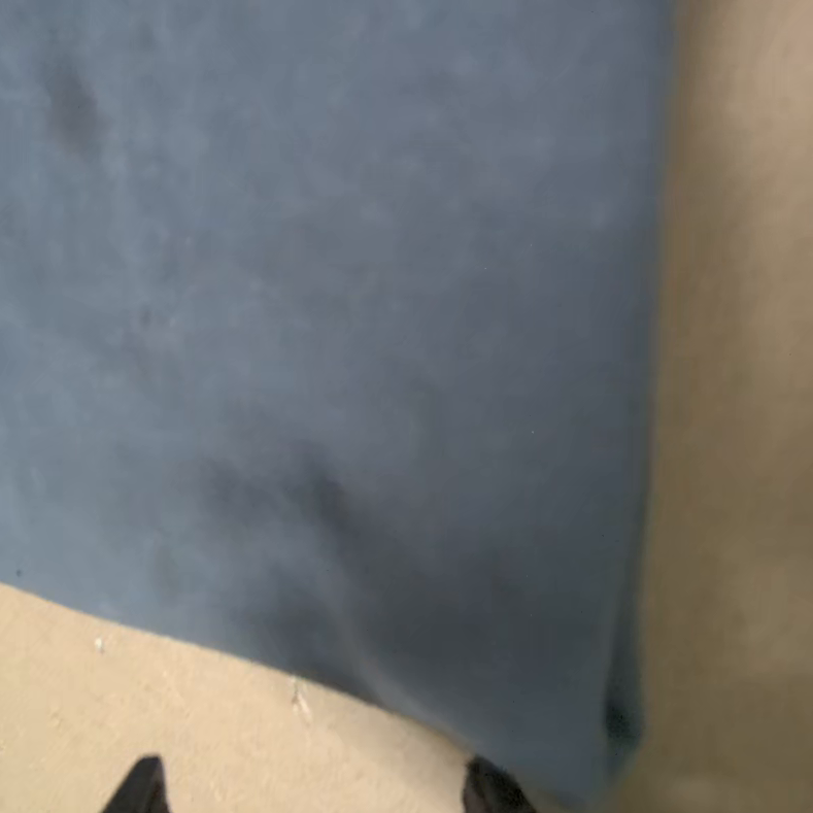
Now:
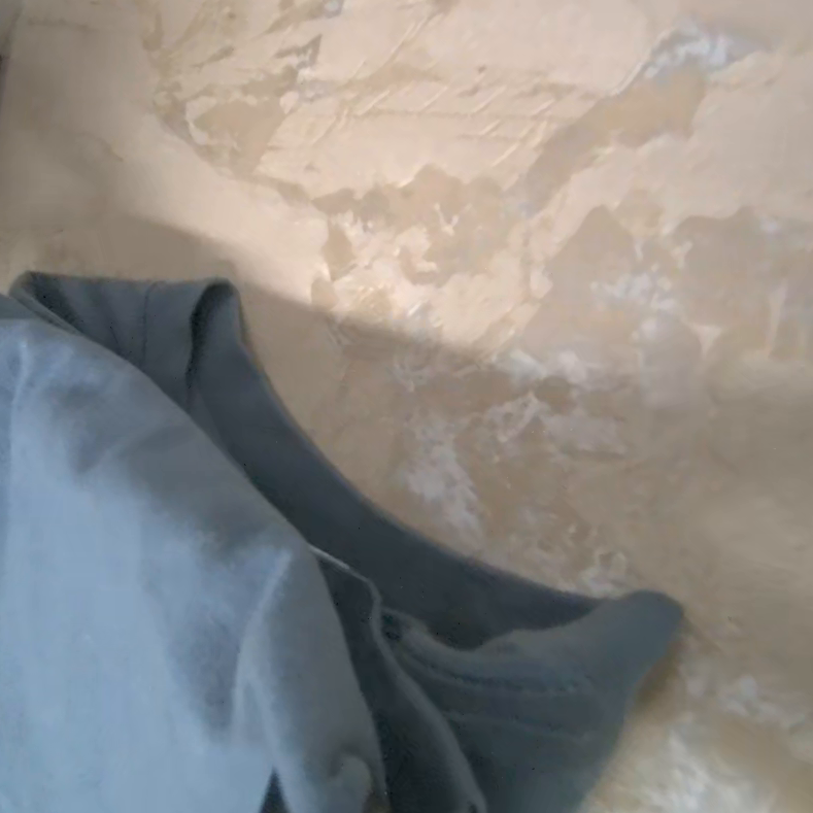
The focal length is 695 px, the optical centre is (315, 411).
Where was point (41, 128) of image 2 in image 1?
out of view
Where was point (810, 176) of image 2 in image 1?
out of view
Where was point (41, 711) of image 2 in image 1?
out of view
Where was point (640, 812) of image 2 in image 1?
out of view
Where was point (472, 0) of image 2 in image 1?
out of view
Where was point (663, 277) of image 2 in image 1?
out of view
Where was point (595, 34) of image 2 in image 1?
out of view
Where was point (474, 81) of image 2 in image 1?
out of view
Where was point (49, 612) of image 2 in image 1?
out of view
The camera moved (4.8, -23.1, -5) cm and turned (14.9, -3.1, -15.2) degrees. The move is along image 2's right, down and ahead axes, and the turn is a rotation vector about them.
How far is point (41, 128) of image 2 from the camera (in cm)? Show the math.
Same point in image 1: out of view, so can't triangulate
Depth by eye ≈ 31.1 cm
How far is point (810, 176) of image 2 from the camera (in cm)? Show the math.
Same point in image 1: out of view, so can't triangulate
Depth by eye ≈ 12.9 cm
